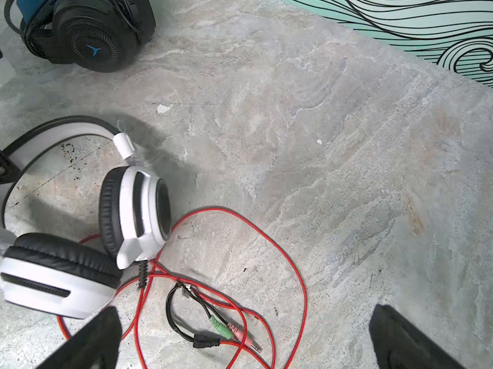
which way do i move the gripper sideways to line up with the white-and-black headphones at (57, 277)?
left
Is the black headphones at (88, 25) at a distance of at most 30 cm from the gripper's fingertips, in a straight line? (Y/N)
N
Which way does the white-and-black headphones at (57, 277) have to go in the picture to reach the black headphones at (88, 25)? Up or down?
up
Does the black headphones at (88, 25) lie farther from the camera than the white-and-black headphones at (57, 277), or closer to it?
farther
